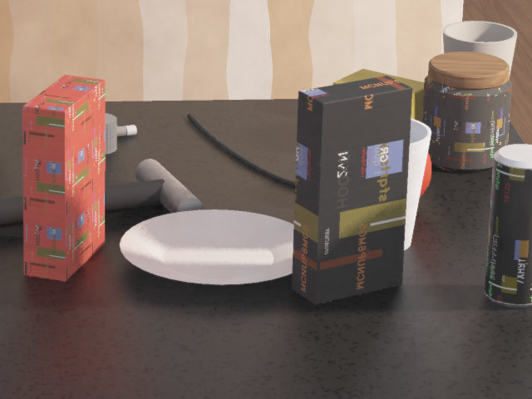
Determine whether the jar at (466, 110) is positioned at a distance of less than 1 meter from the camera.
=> no
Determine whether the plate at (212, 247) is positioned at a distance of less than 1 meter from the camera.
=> no
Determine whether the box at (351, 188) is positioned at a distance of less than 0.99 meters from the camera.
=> no
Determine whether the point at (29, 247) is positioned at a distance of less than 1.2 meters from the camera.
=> no
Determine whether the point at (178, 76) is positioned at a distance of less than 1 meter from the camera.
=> no
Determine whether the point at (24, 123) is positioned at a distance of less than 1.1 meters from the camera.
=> no
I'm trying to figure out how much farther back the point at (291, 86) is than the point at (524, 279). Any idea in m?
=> The point at (291, 86) is 0.76 meters farther back.
